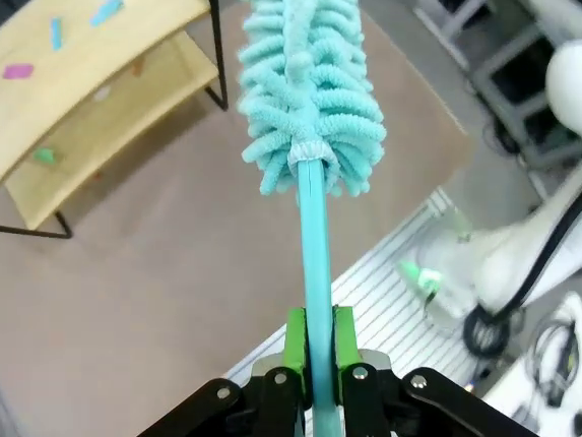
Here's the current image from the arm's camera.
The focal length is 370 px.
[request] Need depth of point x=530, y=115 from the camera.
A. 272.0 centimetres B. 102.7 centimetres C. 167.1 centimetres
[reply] C
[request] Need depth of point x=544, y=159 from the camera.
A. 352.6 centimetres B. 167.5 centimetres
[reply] B
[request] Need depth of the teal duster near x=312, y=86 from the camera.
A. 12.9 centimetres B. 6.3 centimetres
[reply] A
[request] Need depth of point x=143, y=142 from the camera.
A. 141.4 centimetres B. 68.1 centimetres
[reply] B
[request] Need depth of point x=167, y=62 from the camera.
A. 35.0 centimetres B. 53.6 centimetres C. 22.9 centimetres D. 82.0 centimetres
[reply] B
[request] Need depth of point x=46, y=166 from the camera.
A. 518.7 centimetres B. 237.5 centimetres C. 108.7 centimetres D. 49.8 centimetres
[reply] D
